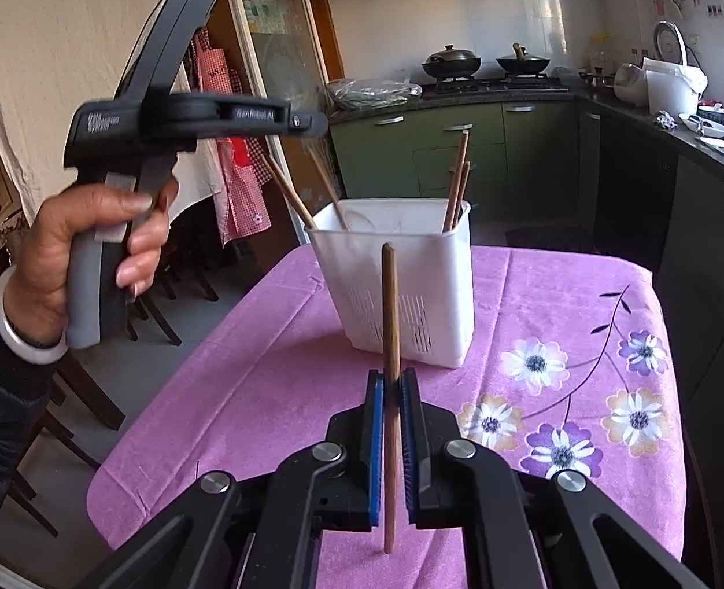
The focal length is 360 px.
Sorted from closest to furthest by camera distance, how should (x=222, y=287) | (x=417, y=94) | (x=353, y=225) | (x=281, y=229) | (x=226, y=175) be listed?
1. (x=353, y=225)
2. (x=226, y=175)
3. (x=281, y=229)
4. (x=417, y=94)
5. (x=222, y=287)

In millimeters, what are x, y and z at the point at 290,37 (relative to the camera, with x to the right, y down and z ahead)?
(-360, -1208, 1343)

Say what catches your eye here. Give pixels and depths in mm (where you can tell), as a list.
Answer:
- purple flowered tablecloth (250,376): 411 mm
- white plastic utensil holder (406,290)

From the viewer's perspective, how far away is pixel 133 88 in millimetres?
119

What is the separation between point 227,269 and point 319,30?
1.657 meters

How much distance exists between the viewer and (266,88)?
1191 millimetres

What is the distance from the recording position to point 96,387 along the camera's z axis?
4.212ft

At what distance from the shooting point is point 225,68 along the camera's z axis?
107.9 cm

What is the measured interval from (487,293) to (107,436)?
1.824 metres

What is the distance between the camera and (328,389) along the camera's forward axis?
14.55 inches

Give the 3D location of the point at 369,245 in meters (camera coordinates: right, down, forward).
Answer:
(0.006, -0.041, 0.293)

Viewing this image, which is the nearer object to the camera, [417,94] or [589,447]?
[589,447]

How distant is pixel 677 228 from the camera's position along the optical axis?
2.355 ft

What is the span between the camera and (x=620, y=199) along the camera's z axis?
3.634 feet

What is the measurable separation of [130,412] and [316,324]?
1.563 m

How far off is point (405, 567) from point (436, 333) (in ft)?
0.685

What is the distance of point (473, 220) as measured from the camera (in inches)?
74.43

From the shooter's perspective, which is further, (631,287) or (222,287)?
(222,287)
